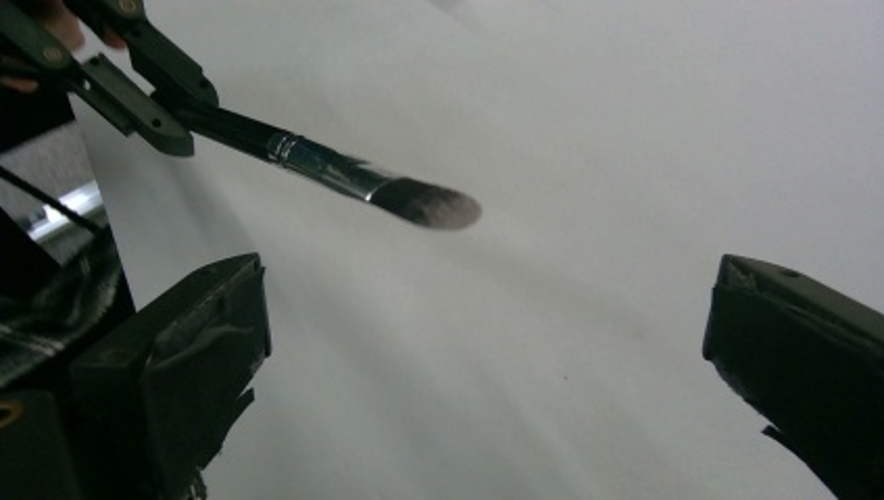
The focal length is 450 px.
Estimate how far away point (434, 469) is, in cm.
18.2
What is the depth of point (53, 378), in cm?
25.2
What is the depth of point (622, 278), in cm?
21.2
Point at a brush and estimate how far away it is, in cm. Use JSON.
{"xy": [434, 207], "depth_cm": 11.7}
